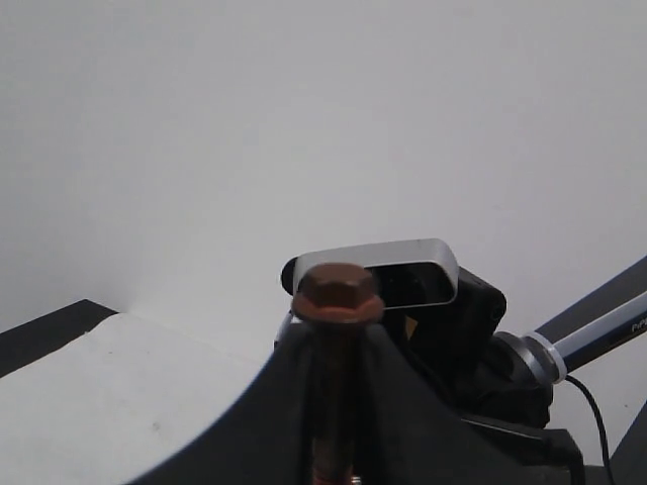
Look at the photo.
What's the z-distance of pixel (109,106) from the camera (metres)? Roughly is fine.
0.74 metres.
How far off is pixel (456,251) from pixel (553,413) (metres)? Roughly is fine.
0.26 metres.
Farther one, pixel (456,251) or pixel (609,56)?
Pixel (456,251).
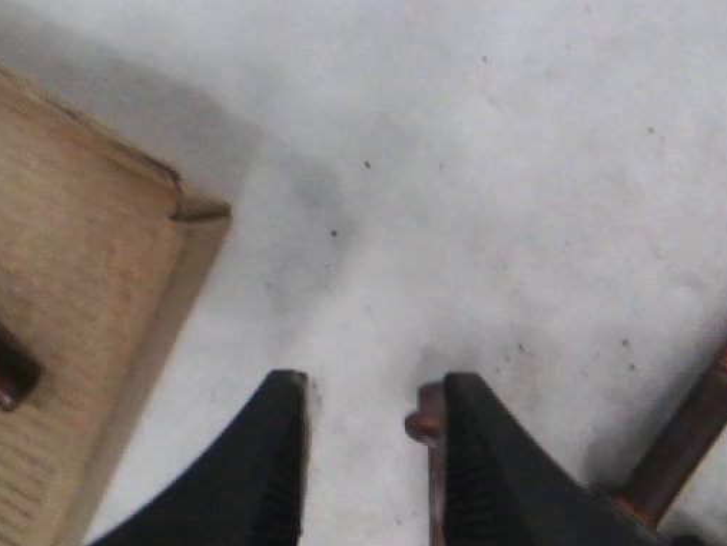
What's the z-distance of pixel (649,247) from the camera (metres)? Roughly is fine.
0.17 metres.
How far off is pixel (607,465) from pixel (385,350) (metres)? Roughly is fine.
0.06 metres.
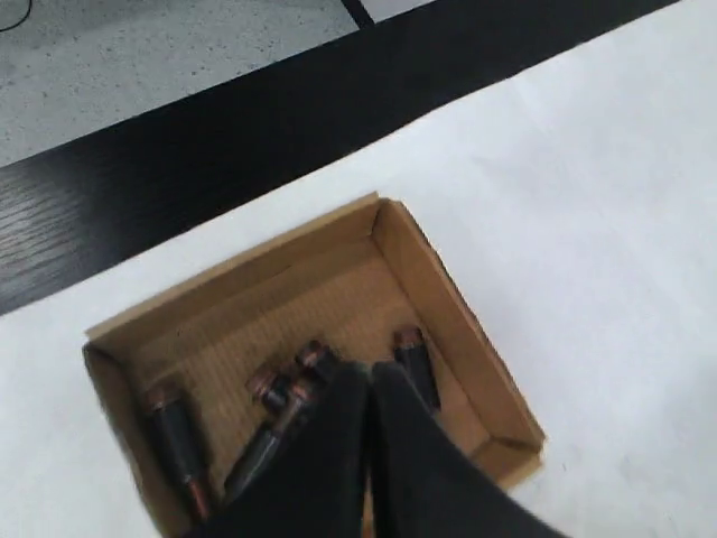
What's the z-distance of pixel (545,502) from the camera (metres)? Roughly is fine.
0.29 metres.
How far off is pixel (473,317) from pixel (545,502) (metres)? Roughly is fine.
0.11 metres.
